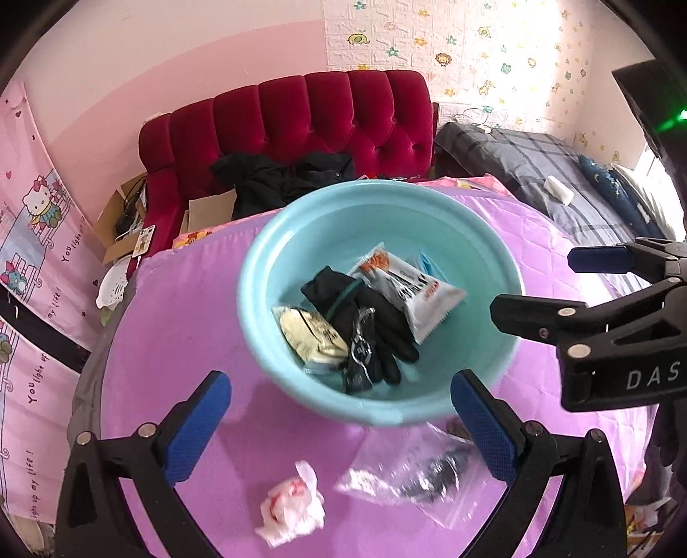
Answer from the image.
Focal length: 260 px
distance camera the grey plaid bed at (537, 172)
Around 34.1 inches.

Using depth, how far is the white snack bag at (412, 292) from point (463, 456)?
Around 7.1 inches.

the tan packet at (311, 335) vs the crumpled white tissue at (292, 507), which is further away
The tan packet.

